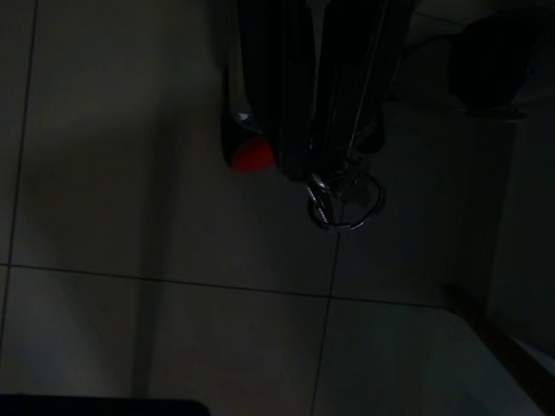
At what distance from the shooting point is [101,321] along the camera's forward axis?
2.125 ft

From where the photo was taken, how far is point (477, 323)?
61.3 centimetres

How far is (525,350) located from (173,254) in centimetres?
61.8

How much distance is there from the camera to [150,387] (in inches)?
26.44

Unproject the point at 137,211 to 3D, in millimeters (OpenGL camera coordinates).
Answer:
(-262, 2, -639)

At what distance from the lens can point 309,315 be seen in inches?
27.66

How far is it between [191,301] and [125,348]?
15.6cm

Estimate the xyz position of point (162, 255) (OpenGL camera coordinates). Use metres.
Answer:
(-0.219, -0.081, -0.652)

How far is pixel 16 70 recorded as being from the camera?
1.960ft

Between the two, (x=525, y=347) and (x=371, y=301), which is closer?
(x=525, y=347)

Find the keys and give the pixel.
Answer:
[343, 198]

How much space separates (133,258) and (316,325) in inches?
15.27

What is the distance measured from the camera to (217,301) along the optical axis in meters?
0.674

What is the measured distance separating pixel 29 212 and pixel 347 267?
0.613 metres

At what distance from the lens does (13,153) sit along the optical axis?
1.995 feet

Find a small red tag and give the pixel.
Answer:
(253, 154)

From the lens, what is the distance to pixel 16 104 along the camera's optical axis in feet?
1.975
